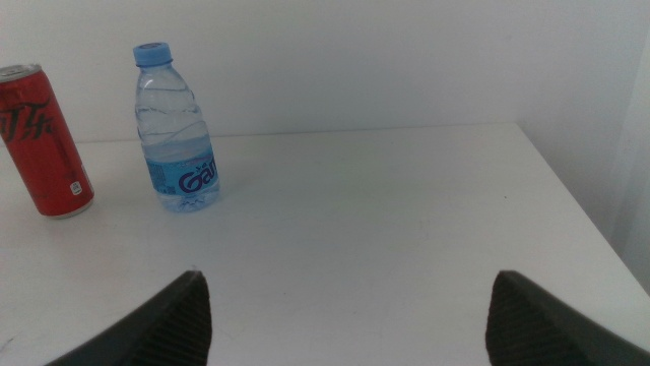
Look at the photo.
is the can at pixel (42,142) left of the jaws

Yep

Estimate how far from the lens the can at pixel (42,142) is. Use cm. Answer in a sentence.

The range from the camera to the can at pixel (42,142) is 44.4 cm.

